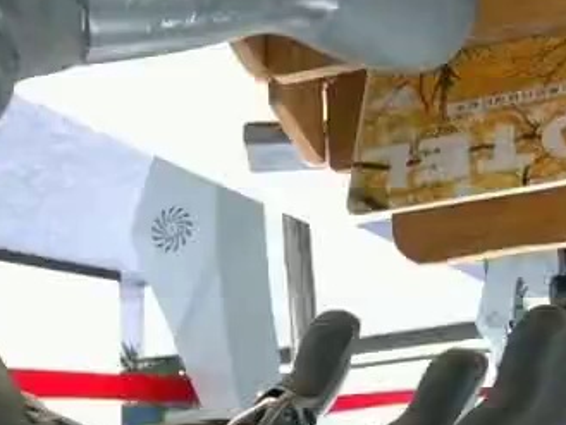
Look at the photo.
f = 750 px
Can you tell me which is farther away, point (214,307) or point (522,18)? Out of point (214,307) and point (522,18), the one further from the camera is point (214,307).
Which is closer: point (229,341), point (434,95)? Between point (229,341) and point (434,95), the one that comes first in depth is point (434,95).
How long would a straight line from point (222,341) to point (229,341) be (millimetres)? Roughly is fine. The direct distance between point (222,341) and point (229,341) works out to 13 millimetres.
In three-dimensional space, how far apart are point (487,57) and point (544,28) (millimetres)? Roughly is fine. The Euclidean distance from point (487,57) to point (544,28) measures 11 millimetres.
